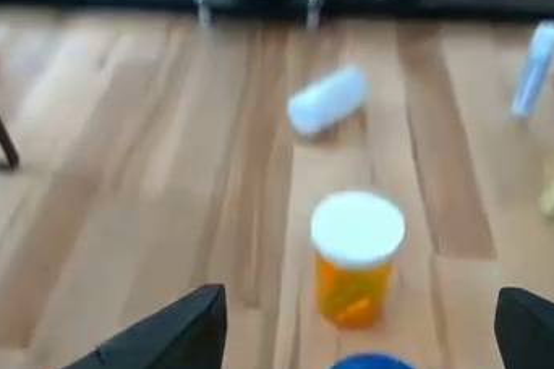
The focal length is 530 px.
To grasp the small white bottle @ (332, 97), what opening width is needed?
34 mm.
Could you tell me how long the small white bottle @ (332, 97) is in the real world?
69 mm.
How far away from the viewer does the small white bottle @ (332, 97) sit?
401 mm.
